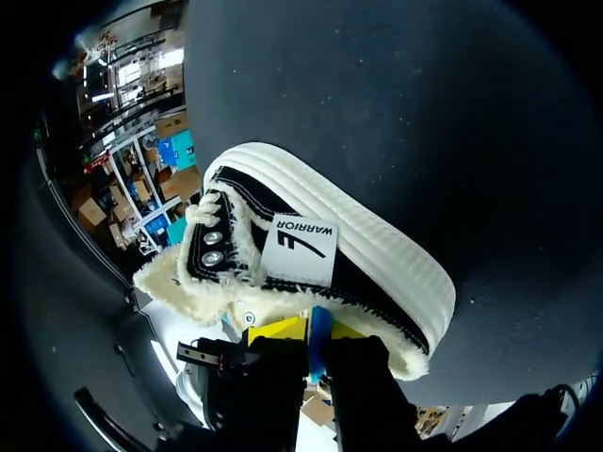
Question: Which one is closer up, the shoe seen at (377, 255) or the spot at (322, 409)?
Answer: the shoe seen at (377, 255)

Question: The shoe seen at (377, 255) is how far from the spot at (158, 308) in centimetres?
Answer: about 381.7 cm

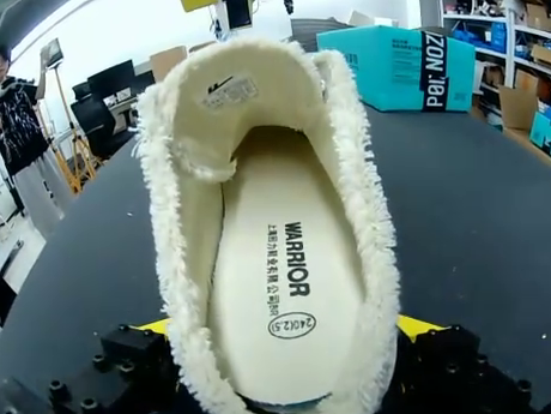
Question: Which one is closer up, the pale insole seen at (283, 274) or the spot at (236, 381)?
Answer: the spot at (236, 381)

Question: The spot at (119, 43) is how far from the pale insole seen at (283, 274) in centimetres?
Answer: about 359.6 cm

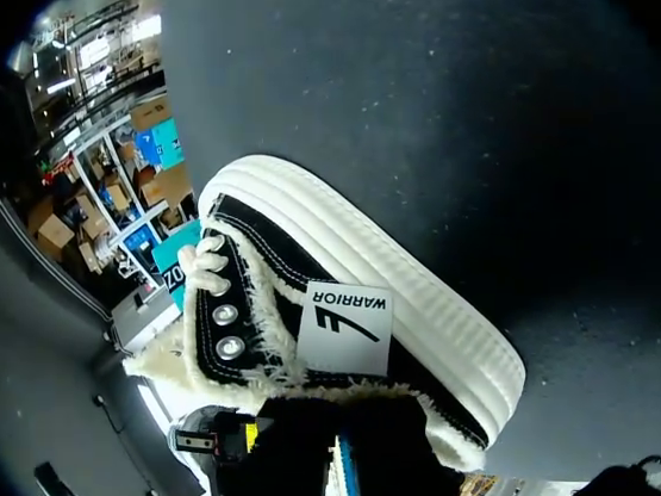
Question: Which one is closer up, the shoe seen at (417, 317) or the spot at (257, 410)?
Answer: the spot at (257, 410)

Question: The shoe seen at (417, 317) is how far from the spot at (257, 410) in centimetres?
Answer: about 7.0 cm

